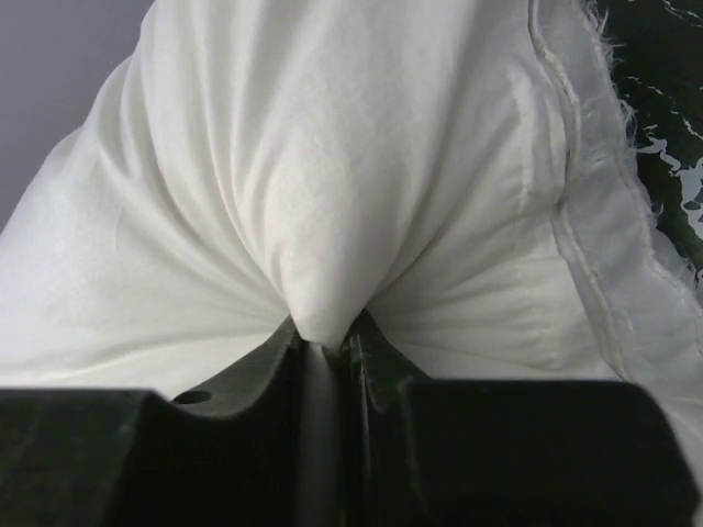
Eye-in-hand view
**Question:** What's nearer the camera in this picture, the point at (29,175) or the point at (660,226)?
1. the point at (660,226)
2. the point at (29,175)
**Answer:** 1

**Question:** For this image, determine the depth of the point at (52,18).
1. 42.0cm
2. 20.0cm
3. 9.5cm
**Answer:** 1

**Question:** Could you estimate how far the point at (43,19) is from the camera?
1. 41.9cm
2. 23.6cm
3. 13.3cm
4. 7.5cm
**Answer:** 1

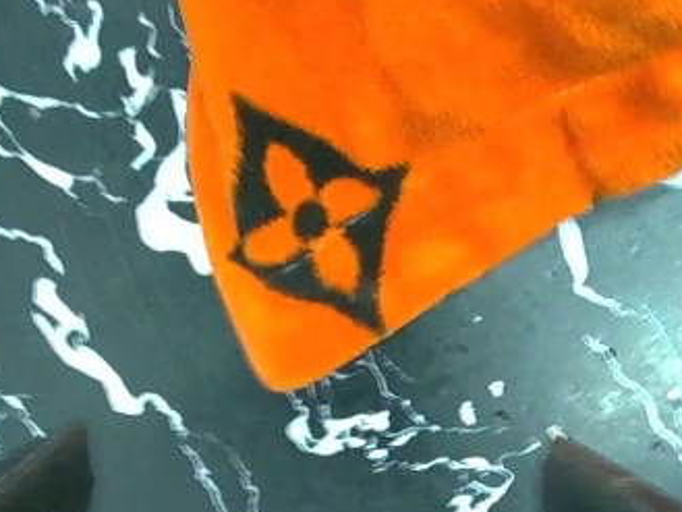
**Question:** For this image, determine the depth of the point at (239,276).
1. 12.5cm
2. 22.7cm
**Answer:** 2

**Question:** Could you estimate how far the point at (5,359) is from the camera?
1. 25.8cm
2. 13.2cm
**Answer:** 1

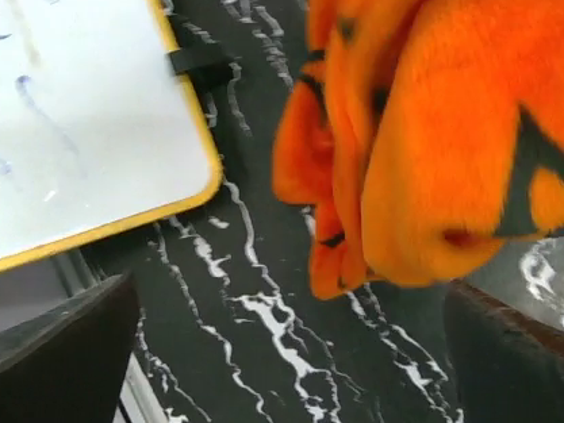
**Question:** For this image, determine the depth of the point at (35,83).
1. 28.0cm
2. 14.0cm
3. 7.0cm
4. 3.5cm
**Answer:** 1

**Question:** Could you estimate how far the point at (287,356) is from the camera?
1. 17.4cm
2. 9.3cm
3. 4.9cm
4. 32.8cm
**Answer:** 4

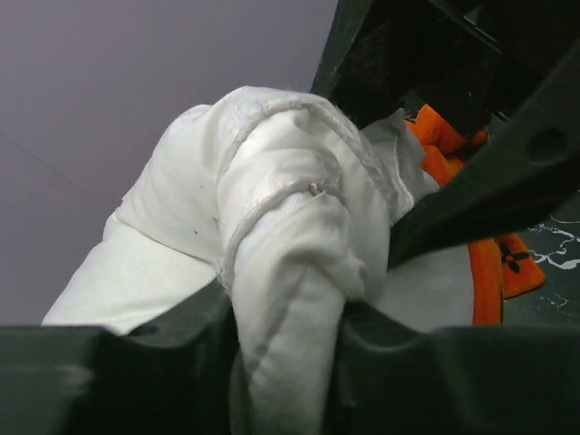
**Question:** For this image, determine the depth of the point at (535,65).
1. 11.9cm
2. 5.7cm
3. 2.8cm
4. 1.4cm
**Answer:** 1

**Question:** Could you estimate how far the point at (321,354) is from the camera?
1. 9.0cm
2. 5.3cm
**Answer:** 1

